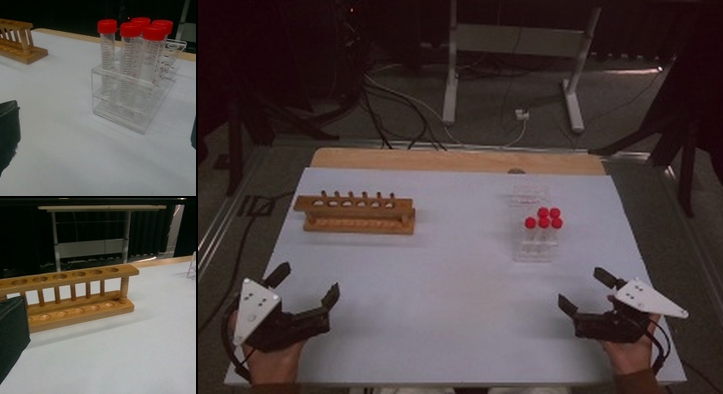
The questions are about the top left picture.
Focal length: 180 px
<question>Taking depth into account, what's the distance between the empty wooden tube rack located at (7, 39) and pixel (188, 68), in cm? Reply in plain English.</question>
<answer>The Euclidean distance from the empty wooden tube rack located at (7, 39) to pixel (188, 68) measures 48.4 centimeters.</answer>
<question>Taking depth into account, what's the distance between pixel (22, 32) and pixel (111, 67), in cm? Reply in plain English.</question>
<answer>The Euclidean distance from pixel (22, 32) to pixel (111, 67) measures 26.2 centimeters.</answer>
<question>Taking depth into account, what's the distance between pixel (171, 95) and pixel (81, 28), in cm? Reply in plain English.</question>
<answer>The Euclidean distance from pixel (171, 95) to pixel (81, 28) measures 146.3 centimeters.</answer>
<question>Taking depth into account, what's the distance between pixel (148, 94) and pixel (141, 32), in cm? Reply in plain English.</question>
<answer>The Euclidean distance from pixel (148, 94) to pixel (141, 32) measures 6.6 centimeters.</answer>
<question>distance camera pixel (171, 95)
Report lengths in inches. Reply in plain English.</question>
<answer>In this image, the depth of pixel (171, 95) is roughly 11.9 inches.</answer>
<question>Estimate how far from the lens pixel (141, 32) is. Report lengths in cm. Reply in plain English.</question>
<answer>From where the picture was taken, pixel (141, 32) is about 19.0 centimeters away.</answer>
